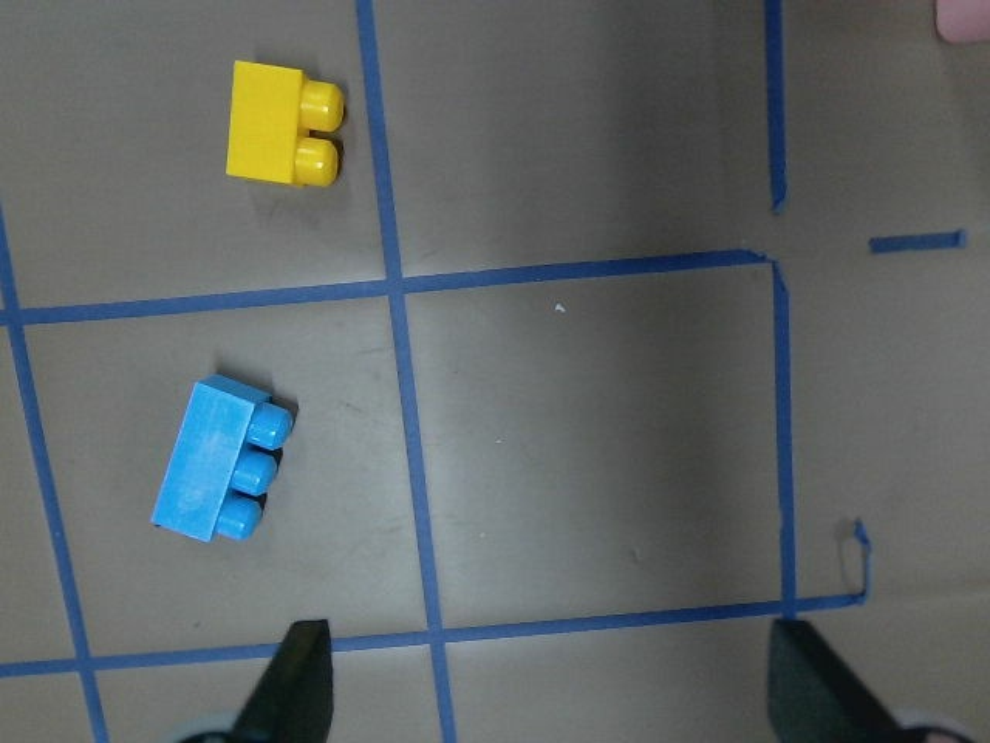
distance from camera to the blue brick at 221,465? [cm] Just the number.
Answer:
43.2
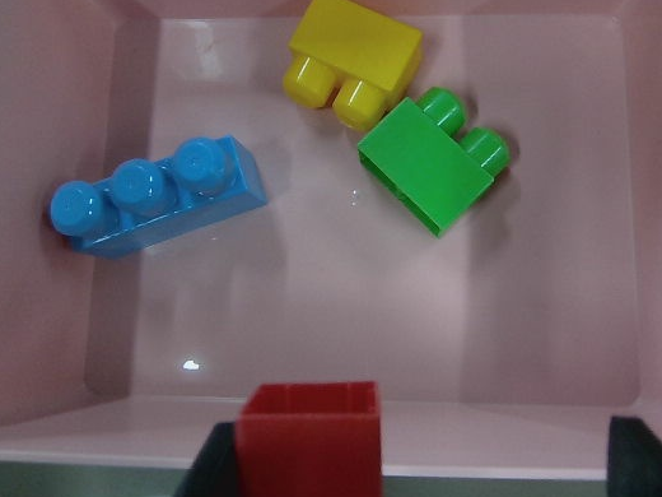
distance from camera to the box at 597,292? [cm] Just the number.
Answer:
32.0
